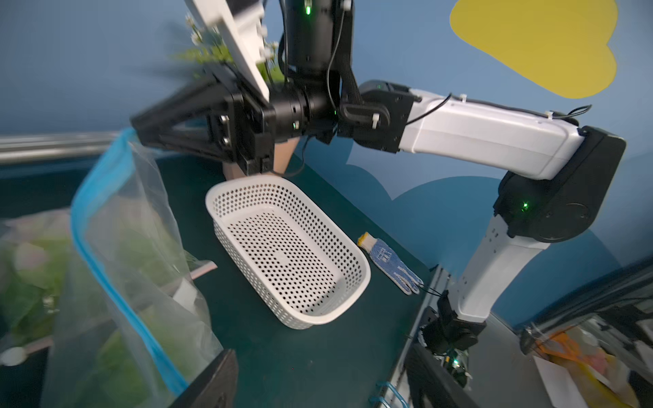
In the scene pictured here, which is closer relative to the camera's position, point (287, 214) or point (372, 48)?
point (287, 214)

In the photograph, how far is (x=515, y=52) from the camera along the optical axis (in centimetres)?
51.4

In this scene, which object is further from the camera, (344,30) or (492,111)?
(492,111)

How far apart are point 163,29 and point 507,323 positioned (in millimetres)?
1138

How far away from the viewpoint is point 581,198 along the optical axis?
0.861 ft

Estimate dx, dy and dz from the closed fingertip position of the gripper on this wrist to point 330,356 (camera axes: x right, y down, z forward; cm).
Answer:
(1.5, 18.0, 32.5)

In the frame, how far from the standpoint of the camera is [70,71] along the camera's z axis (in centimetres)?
38.5

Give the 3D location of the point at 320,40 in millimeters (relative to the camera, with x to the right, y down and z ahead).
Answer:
(-1, -162, 218)

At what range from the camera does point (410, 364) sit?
98 mm

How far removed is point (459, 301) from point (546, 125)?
0.954ft

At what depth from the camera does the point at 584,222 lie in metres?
0.28

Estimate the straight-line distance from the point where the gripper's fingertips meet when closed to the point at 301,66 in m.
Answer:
0.24

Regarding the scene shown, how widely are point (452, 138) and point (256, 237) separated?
0.41m

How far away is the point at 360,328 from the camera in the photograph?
0.48m

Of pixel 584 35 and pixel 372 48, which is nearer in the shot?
pixel 584 35

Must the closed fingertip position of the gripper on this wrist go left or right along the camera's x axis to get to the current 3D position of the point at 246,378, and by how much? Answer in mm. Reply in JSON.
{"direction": "left", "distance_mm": 115}

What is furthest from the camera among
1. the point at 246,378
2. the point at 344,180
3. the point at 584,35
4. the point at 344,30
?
the point at 344,180

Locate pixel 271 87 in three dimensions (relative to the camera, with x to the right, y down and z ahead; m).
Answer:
(-0.048, -0.118, 0.215)

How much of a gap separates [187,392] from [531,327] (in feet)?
3.05

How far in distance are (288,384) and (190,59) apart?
2.081ft

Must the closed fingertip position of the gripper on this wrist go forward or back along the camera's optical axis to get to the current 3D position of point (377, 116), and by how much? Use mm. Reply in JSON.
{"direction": "forward", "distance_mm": 147}

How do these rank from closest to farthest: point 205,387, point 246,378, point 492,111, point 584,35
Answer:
point 205,387 → point 492,111 → point 246,378 → point 584,35

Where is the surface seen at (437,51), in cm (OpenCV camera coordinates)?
(29.5, -40.7, 58.2)

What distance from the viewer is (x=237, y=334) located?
381 mm

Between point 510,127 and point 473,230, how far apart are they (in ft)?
1.67

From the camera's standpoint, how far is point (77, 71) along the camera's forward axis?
15.33 inches

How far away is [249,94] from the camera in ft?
0.65
